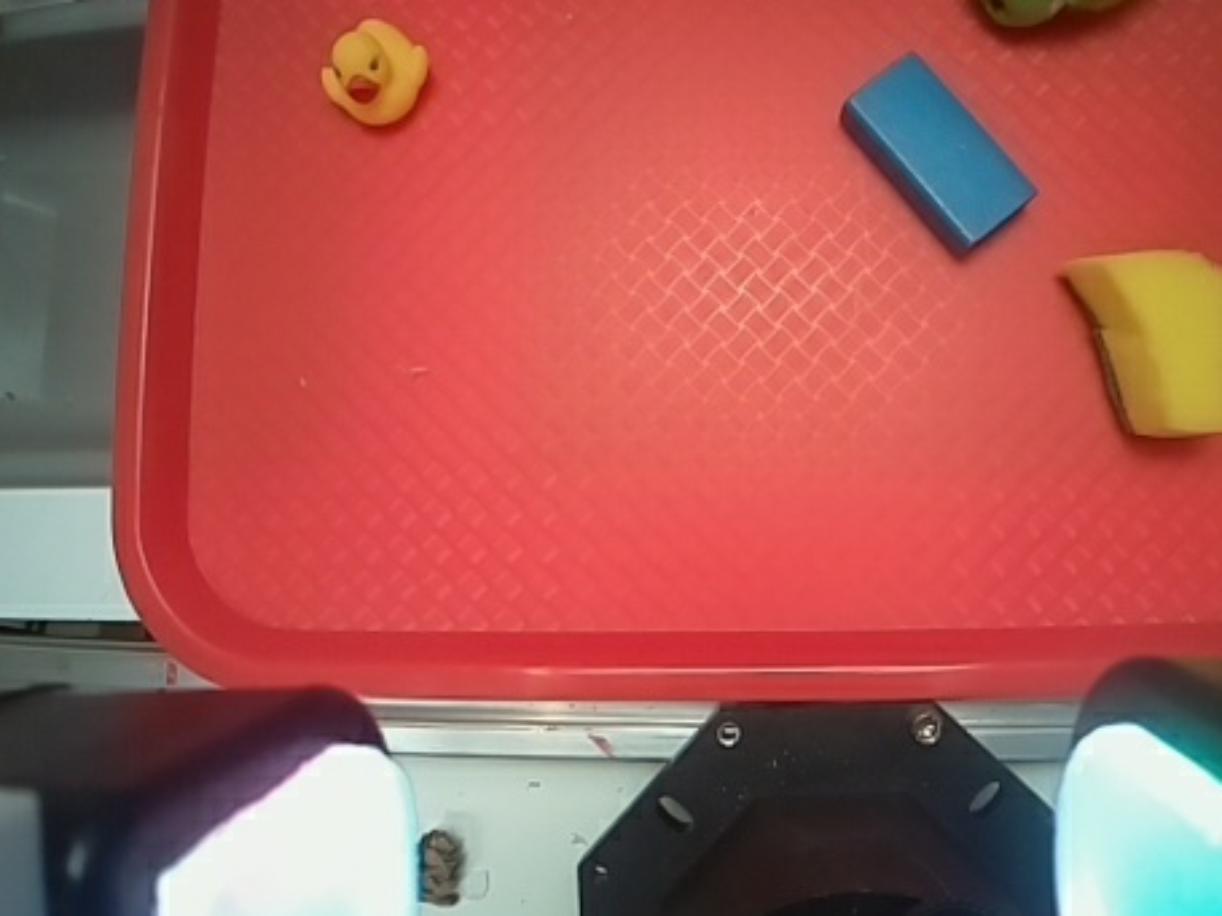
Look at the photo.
Should I advise someone starting from the yellow rubber duck at (374, 68) to search to the left in the image for the yellow sponge at (1164, 345)?
=> no
In standard image coordinates, is the x value of the yellow rubber duck at (374, 68) greater than half the image width?
=> no
Using clock directions with 12 straight ahead, is the blue block at (938, 149) nearer 9 o'clock or 3 o'clock for someone in front of the camera facing it?
=> 9 o'clock
Suppose the image is mirrored so that its left and right trade places. Is the blue block at (938, 149) then on the left or right side?
=> left
